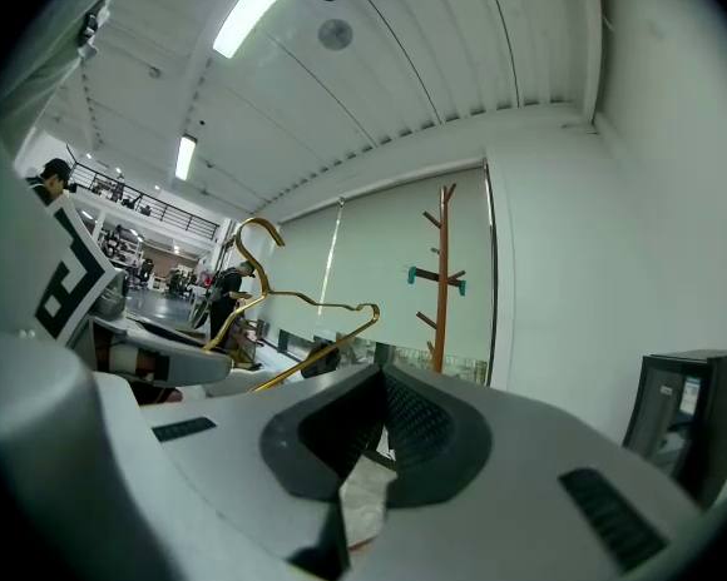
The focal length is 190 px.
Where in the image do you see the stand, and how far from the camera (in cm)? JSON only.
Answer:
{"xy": [445, 278], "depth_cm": 63.3}

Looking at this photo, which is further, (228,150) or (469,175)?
(228,150)

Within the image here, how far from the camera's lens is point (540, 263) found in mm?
802

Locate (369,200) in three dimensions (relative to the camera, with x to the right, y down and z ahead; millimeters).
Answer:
(55, -1038, 2040)

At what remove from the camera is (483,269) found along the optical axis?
1197 mm

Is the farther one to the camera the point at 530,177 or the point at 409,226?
the point at 409,226

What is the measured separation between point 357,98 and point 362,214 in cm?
118.6

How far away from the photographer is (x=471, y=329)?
3.883ft

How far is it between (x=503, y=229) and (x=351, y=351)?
184.5 centimetres

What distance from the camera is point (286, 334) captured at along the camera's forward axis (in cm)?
275.8

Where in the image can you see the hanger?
[303, 306]

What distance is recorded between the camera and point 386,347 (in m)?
1.69

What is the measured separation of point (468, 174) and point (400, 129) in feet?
2.63

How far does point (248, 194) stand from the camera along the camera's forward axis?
9.873 ft

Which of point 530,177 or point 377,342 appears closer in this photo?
point 530,177

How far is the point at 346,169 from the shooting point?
1984 mm

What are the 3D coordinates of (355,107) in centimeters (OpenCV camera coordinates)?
(-11.0, -164.0, 125.7)

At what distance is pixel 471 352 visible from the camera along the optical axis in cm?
115.9

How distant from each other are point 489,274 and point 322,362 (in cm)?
169.4
